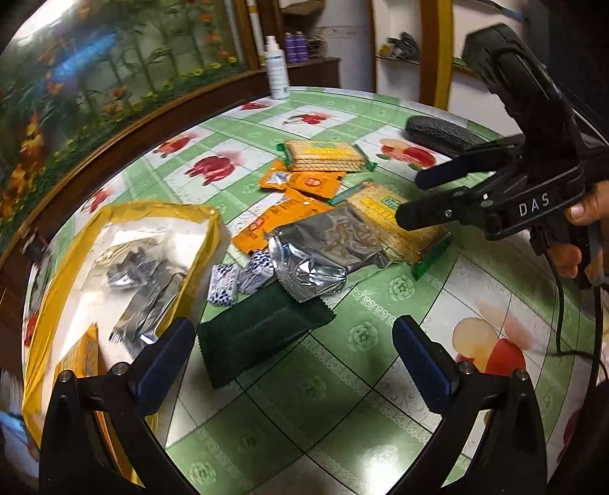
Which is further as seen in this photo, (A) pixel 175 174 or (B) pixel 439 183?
(A) pixel 175 174

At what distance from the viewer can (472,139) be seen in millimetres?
228

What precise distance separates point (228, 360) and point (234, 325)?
2.6 centimetres

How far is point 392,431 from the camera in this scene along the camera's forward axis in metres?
0.104

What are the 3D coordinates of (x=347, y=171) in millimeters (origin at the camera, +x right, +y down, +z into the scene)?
(67, -94, 267)

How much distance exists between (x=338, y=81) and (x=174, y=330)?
180.4 cm

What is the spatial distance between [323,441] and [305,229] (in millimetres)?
152

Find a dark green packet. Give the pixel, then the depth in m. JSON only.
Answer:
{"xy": [259, 335], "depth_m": 0.153}

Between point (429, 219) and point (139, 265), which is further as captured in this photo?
point (139, 265)

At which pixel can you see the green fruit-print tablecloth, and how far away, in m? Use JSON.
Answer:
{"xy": [343, 400], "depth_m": 0.124}

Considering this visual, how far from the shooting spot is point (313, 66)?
1.119 m

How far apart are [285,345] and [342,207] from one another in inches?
4.68

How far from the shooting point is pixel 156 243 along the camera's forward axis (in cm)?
21.3

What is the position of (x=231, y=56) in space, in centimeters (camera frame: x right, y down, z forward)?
(-34.2, -108.9, 96.0)

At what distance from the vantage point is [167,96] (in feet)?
2.826

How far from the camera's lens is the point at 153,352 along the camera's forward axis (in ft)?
0.244

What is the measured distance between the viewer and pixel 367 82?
4.086 ft

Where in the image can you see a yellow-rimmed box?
[69,274]

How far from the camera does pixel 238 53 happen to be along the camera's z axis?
3.181ft

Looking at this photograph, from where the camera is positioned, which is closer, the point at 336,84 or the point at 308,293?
the point at 308,293
